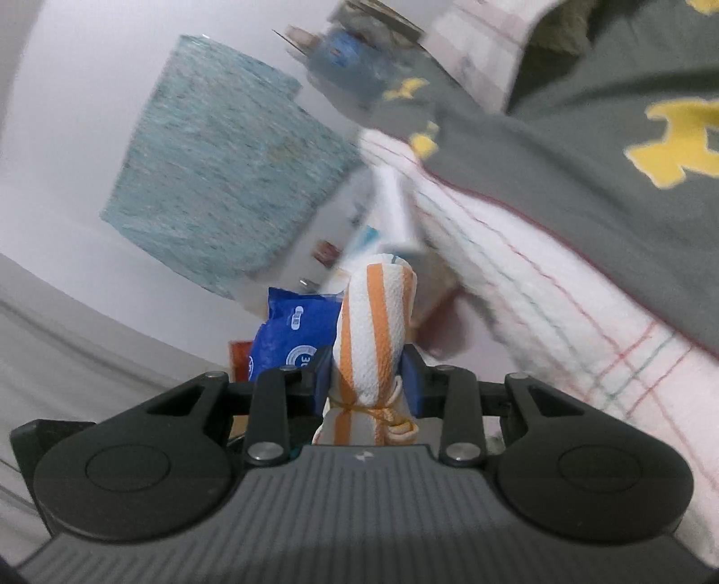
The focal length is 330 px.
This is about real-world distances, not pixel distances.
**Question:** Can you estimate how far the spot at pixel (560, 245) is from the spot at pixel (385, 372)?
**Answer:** Just about 8.6 centimeters.

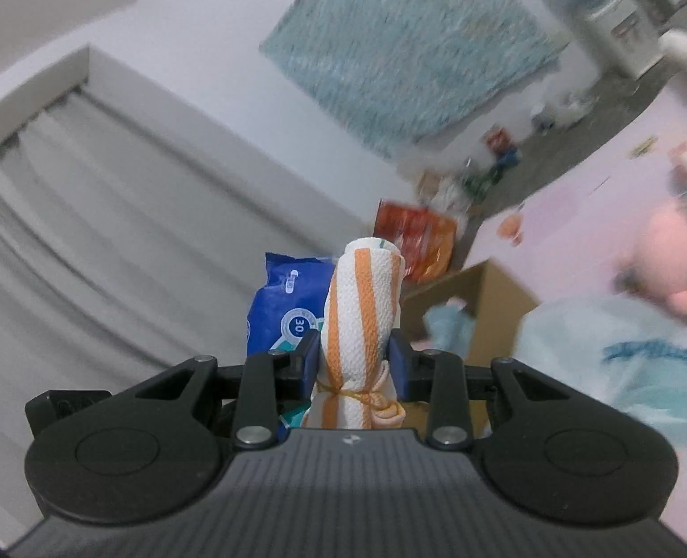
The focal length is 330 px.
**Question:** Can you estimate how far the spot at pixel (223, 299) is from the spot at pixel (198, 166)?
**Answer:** Just about 74.6 centimeters.

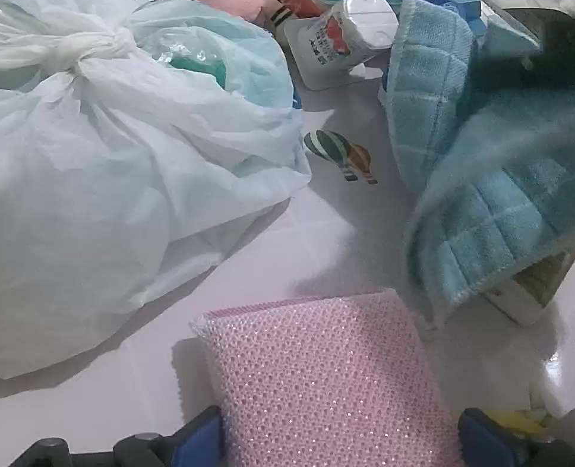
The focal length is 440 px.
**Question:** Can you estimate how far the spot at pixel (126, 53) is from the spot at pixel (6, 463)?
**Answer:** Just about 16.4 centimeters.

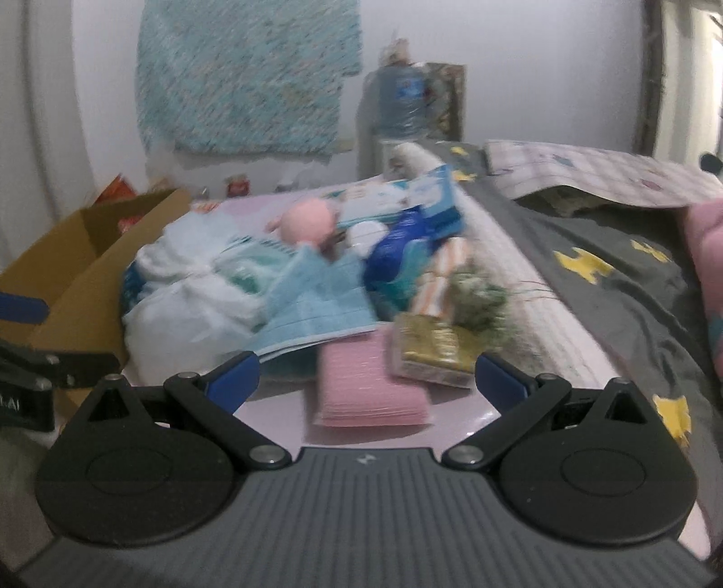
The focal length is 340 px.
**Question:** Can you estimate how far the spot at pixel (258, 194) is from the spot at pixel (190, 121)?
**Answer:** Just about 63.5 centimeters.

